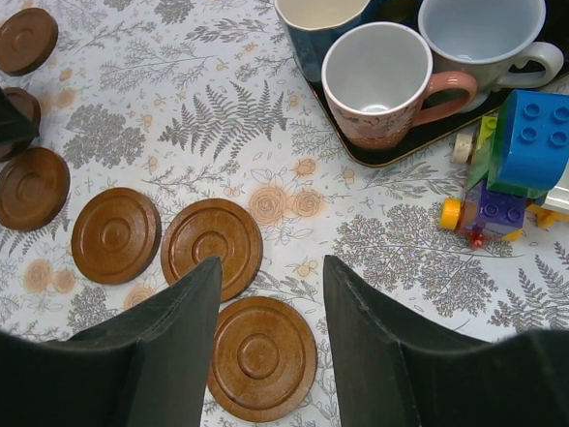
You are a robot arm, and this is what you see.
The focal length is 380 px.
Input: Which one is deeper in the image, the spot at x=357, y=237 or the spot at x=138, y=186?
A) the spot at x=357, y=237
B) the spot at x=138, y=186
Output: B
Input: How far do you reckon the spot at x=286, y=259 is from the spot at x=138, y=186?
A) 110 millimeters
B) 199 millimeters
C) 61 millimeters
Output: B
Input: What distance separates the spot at x=45, y=171 from the camera?
A) 691 millimeters
B) 1029 millimeters
C) 464 millimeters
D) 311 millimeters
Output: C
Input: What's the front-to-back distance from the spot at x=465, y=0 to the spot at x=291, y=82, relative to the camera?
A) 53 millimeters
B) 121 millimeters
C) 80 millimeters
D) 182 millimeters
Output: B
Input: Give me the direct distance from the spot at x=465, y=0 to the spot at x=359, y=218.
A) 200 millimeters
B) 107 millimeters
Output: A
Input: Give me the direct distance from the spot at x=291, y=82 to the spot at x=45, y=171.
A) 323 millimeters
B) 518 millimeters
Output: A
Input: how far away is the spot at x=359, y=218 from the camera in this shot
A) 368 millimeters
B) 767 millimeters
C) 531 millimeters
D) 255 millimeters
Output: A
